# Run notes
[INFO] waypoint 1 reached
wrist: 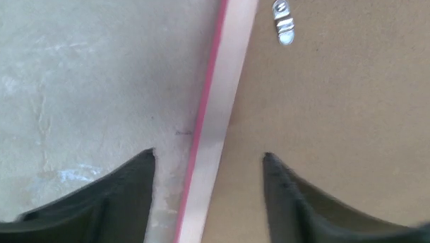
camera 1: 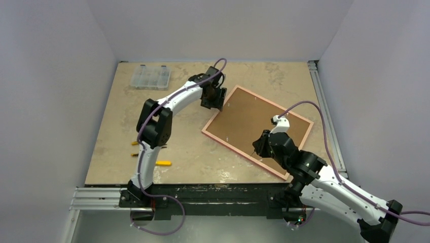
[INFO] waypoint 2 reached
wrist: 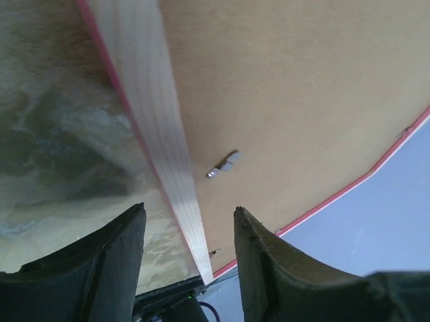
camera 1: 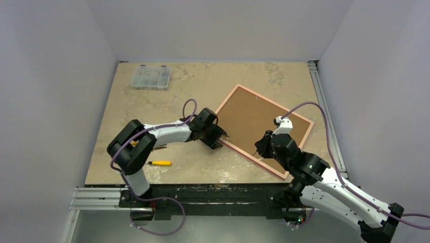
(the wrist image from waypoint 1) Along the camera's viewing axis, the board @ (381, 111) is 19 cm out.
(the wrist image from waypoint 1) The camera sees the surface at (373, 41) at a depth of 18 cm.
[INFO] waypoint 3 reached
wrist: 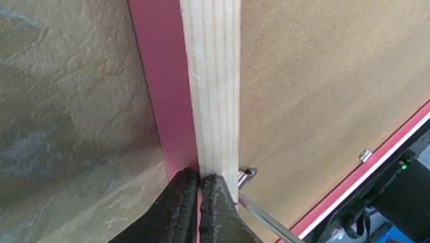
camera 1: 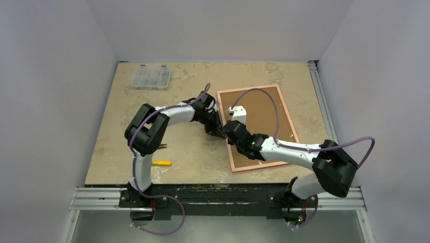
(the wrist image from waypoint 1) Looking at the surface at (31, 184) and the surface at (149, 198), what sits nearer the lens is the surface at (149, 198).
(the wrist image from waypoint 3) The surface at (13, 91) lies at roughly 10 cm from the camera.
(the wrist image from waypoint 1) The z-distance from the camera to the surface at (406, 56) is 18 cm.
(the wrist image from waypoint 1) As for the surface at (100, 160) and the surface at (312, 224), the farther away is the surface at (100, 160).
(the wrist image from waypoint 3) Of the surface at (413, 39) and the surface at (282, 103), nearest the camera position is the surface at (282, 103).
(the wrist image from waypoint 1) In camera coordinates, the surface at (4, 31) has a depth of 15 cm.
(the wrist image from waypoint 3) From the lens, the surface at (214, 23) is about 10 cm away.
